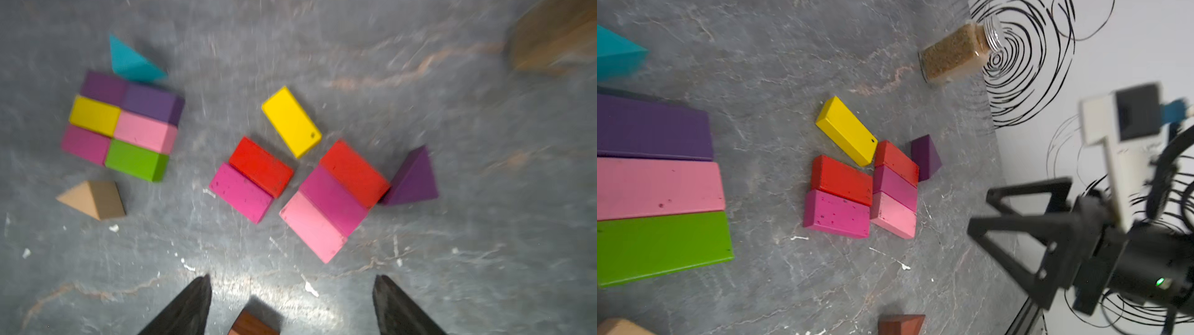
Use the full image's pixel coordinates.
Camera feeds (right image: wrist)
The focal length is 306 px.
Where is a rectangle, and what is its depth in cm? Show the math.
Position in the image: (610, 190)
Opposite edges: (647, 158), (652, 216)
Apparent span = sqrt((652 - 647)^2 + (216 - 158)^2) = 58 px
Actual span: about 2.9 cm
Distance from the camera = focal length * actual span / apparent span = 306 * 2.9 / 58 = 15.3 cm
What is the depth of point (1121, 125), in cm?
20.0
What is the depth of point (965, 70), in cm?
44.7
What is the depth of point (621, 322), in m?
0.135
